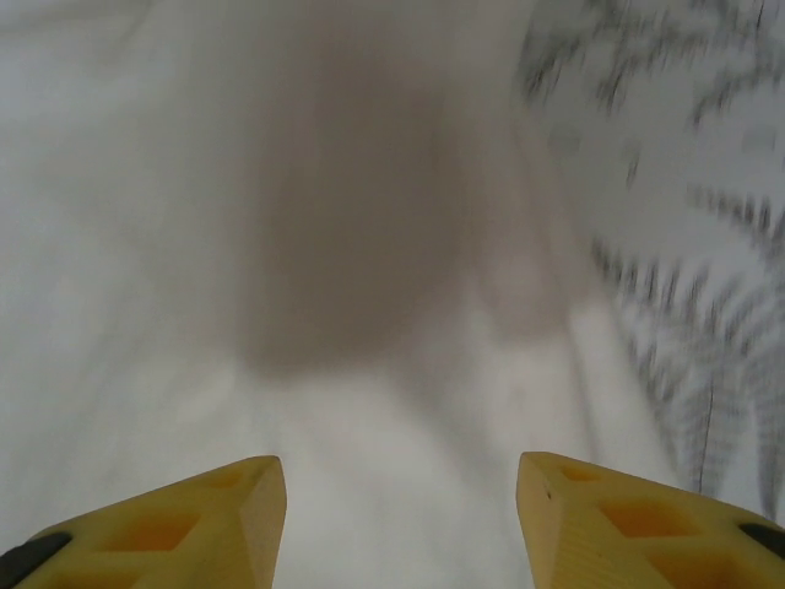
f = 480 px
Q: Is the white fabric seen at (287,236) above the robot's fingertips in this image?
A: yes
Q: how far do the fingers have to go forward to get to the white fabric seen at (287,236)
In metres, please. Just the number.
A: 0.049
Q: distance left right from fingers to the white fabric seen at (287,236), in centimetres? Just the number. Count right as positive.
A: -2.9
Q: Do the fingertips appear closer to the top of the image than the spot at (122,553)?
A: yes
